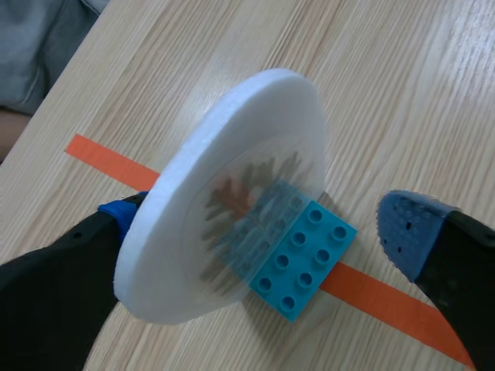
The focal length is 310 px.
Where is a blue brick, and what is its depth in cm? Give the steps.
Position in the image: (317, 239)
Edge pixels: (270, 304), (334, 215)
Apparent size = √((334 − 270)² + (304 − 215)²) = 110 px
Actual size ≈ 6.4 cm
Distance from the camera = focal length × actual size / apparent size = 310 × 6.4 / 110 = 18.0 cm
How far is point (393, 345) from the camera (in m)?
0.171
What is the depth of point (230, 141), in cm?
8.3
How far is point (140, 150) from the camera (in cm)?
25.6
